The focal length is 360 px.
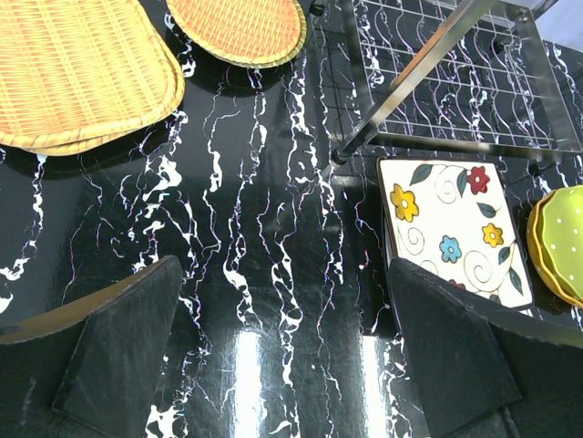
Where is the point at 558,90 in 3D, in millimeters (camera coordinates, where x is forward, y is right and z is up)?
(565, 428, 212)

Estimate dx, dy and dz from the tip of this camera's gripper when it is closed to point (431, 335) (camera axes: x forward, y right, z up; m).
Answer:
(-0.040, 0.045, -0.016)

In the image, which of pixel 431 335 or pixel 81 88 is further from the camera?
pixel 81 88

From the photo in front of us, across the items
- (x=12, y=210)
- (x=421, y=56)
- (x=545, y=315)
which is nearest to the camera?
(x=421, y=56)

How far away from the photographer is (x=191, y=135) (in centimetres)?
42.6

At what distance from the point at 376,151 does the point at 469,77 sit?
10.82 inches

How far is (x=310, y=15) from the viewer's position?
1.801 ft

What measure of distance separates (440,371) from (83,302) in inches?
4.02

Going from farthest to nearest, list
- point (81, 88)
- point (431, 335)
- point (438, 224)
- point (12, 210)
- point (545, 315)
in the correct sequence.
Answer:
point (545, 315), point (438, 224), point (81, 88), point (12, 210), point (431, 335)

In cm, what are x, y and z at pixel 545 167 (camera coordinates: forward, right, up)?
(61.3, 44.1, 9.6)

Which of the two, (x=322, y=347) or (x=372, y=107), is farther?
(x=372, y=107)

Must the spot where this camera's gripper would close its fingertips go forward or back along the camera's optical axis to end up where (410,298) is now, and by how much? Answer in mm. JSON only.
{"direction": "back", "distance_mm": 21}

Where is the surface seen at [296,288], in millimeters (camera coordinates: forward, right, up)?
(410, 4, -76)

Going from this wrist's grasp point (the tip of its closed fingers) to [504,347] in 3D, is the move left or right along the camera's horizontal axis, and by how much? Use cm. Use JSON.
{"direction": "right", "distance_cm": 4.6}

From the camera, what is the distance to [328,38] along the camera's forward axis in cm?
54.5

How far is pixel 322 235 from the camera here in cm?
44.0

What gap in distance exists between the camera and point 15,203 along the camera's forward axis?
0.34 metres

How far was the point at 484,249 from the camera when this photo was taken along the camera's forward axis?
470mm

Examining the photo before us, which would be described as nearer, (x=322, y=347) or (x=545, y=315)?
(x=322, y=347)

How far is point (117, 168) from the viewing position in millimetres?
386

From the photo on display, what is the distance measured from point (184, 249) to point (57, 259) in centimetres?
11.9

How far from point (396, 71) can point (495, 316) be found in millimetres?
565

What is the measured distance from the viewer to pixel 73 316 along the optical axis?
8.4 cm

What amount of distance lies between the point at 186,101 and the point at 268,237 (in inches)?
7.74

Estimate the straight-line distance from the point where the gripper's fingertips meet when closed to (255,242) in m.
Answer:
0.27

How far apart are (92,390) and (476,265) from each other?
473 millimetres

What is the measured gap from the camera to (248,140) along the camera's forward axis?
0.45 meters
